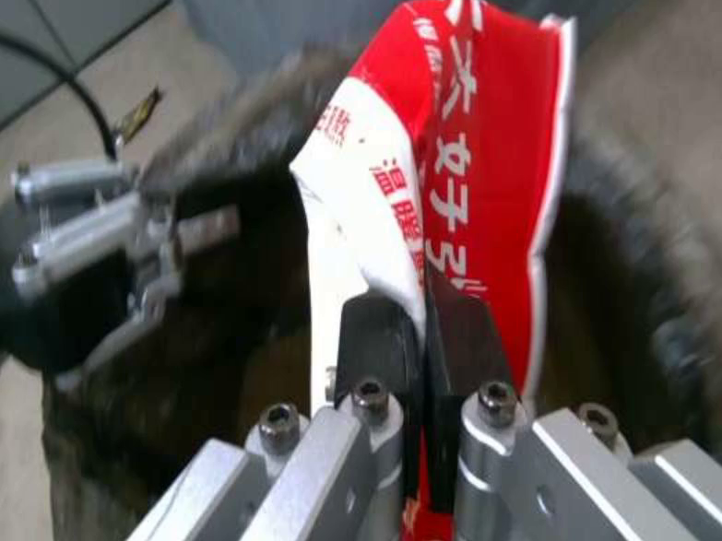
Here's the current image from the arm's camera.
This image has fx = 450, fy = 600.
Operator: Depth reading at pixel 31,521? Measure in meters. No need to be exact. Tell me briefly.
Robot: Roughly 0.68 m.
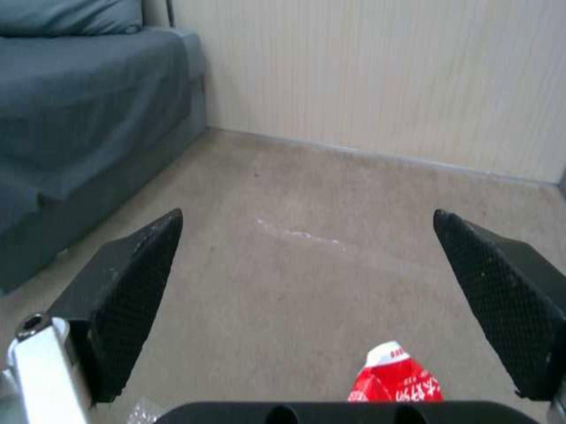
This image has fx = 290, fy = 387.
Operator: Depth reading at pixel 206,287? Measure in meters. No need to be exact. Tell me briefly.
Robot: Roughly 0.62 m.
